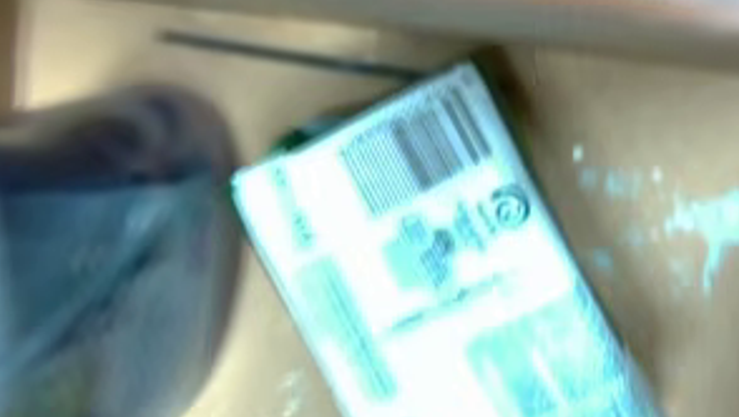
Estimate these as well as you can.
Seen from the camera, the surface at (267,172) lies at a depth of 6 inches.
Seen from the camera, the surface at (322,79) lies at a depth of 7 inches.
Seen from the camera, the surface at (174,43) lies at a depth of 7 inches.
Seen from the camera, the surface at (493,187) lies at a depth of 6 inches.
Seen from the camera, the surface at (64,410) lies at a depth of 5 inches.
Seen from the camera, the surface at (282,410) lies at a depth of 8 inches.
